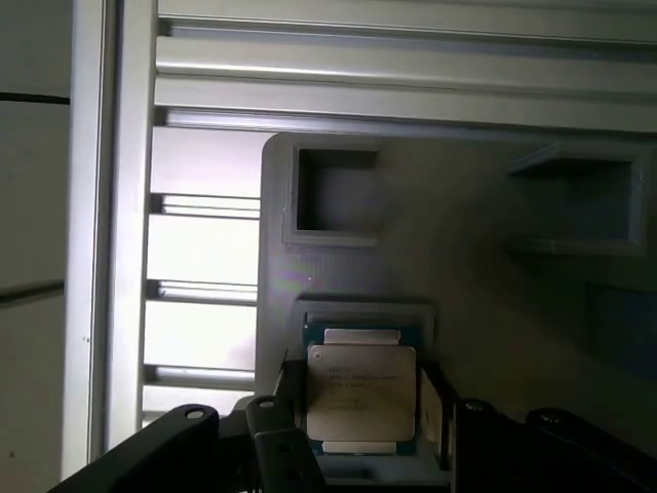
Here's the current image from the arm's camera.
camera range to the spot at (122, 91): 18 cm.
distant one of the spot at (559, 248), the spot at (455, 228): The spot at (455, 228).
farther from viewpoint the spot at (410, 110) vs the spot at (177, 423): The spot at (410, 110).
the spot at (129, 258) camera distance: 19 cm.
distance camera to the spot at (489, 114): 18 cm.
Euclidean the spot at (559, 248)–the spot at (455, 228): 5 cm.
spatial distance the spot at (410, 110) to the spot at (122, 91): 13 cm.
